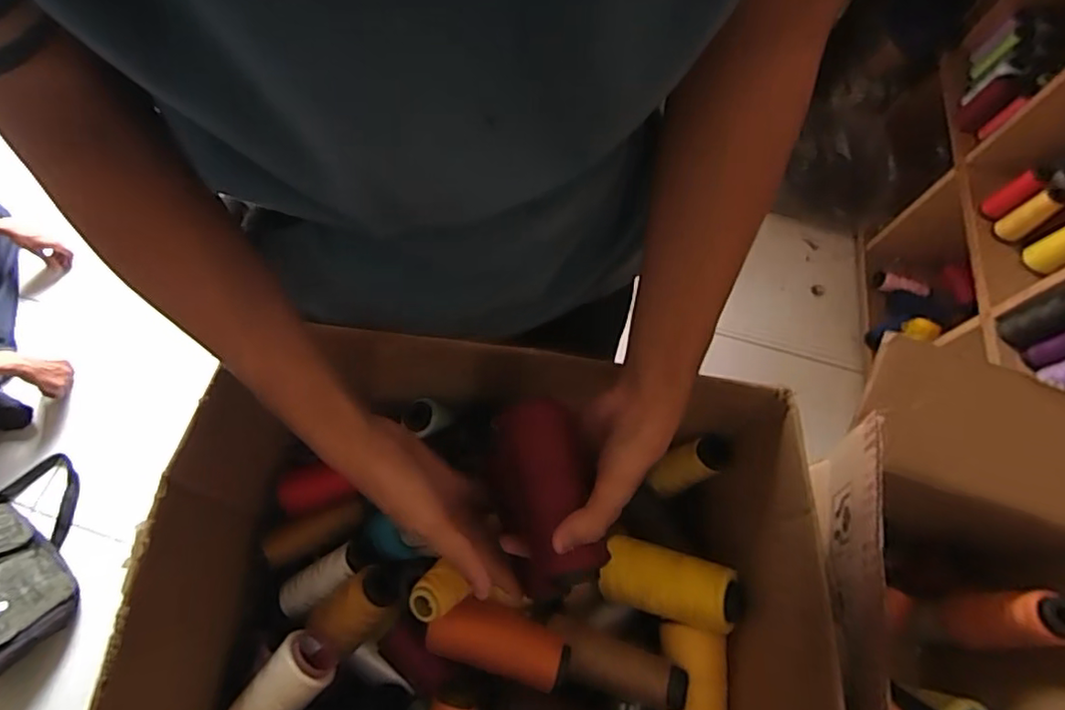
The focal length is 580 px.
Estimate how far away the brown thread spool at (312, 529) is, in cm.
54.4
